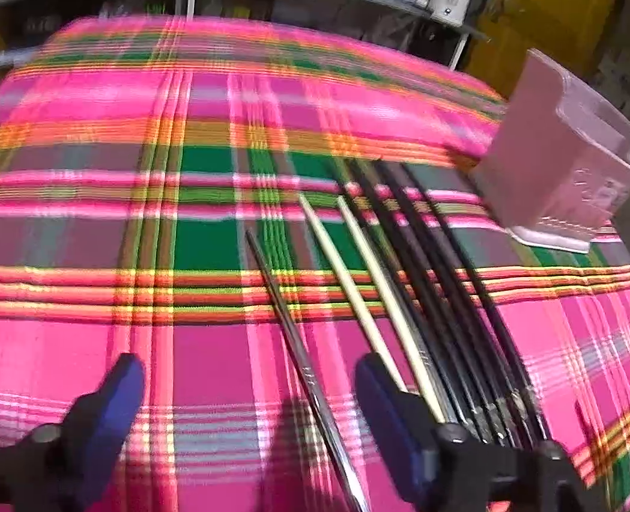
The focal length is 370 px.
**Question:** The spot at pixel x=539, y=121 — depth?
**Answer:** approx. 0.248m

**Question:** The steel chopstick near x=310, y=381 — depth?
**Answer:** approx. 0.160m

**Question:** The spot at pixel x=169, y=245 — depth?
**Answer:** approx. 0.186m

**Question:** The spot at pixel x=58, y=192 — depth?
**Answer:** approx. 0.184m

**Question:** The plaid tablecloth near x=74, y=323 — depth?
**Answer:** approx. 0.142m

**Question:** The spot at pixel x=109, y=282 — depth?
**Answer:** approx. 0.161m

